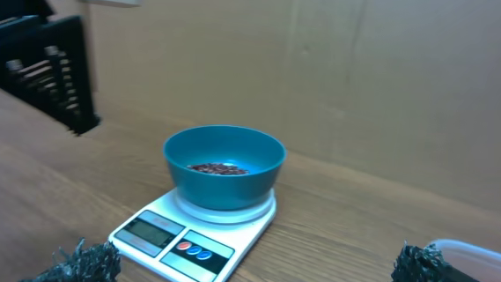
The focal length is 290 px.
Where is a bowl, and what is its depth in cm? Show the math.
Location: (224, 177)
Opposite edges: (168, 167), (280, 167)
Size in pixels = 280 - 168 = 112 px
Actual size ≈ 13.7 cm
Distance = focal length * actual size / size in pixels = 290 * 13.7 / 112 = 35.5 cm
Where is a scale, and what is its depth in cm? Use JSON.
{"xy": [182, 253], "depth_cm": 32.5}
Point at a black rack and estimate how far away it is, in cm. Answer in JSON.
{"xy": [51, 63], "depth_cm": 17.6}
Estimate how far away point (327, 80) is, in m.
0.596
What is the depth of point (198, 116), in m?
0.787
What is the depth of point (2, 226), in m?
0.357
